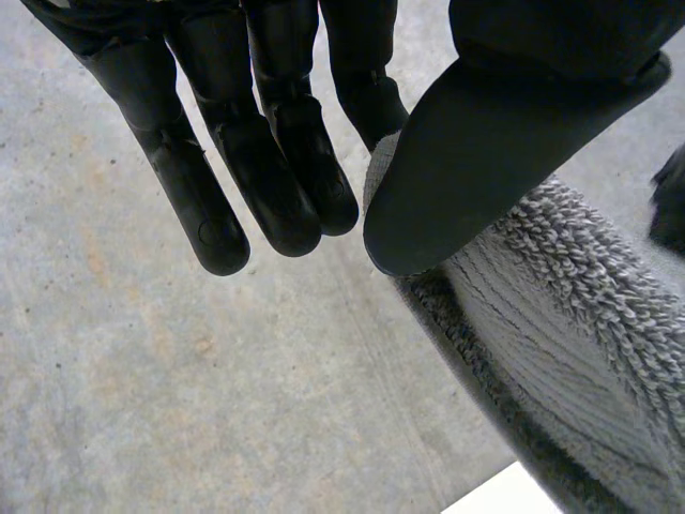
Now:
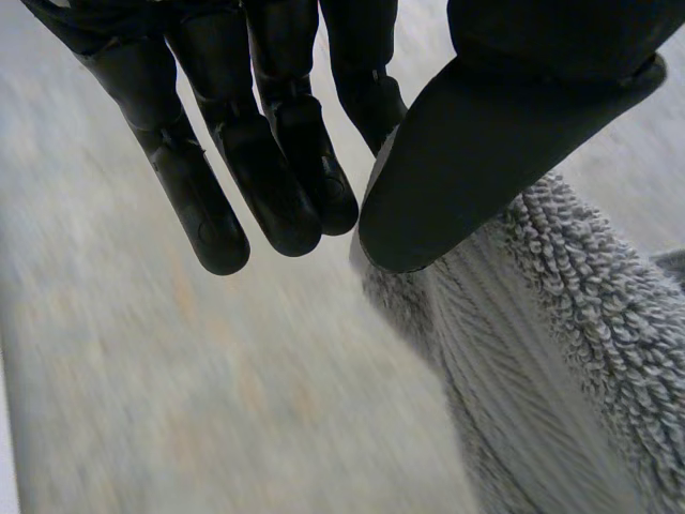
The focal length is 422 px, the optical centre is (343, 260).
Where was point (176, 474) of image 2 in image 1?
[104, 410]
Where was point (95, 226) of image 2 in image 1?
[7, 204]
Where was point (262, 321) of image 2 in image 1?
[171, 287]
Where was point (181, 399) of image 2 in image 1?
[104, 352]
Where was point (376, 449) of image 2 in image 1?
[265, 381]
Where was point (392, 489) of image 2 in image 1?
[276, 409]
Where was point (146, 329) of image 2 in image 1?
[67, 296]
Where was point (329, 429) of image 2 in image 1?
[228, 369]
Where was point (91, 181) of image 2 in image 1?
out of view
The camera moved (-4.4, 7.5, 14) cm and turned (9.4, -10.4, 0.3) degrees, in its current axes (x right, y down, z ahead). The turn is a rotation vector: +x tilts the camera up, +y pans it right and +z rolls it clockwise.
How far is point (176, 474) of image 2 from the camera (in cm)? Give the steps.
Same point in image 1: (104, 410)
Lens distortion: small
With the camera's turn undone = (104, 410) rotated by (-9.4, 10.4, -0.3) degrees = (185, 478)
Parallax in x = 185 - 176 = 9 px, too small to triangulate
Depth by eye: about 48.0 cm
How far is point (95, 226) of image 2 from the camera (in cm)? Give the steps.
Same point in image 1: (7, 204)
Lens distortion: small
With the camera's turn undone = (7, 204) rotated by (-9.4, 10.4, -0.3) degrees = (119, 277)
Parallax in y = 277 - 226 = 51 px
Pixels from centre = 277 - 260 = 17 px
Depth = (focal length * move down - pixels from centre * move ahead) / parallax = (422 * 7.5 - 17 * 14) / 51 = (3165 - 238) / 51 = 2927 / 51 = 57.4 cm
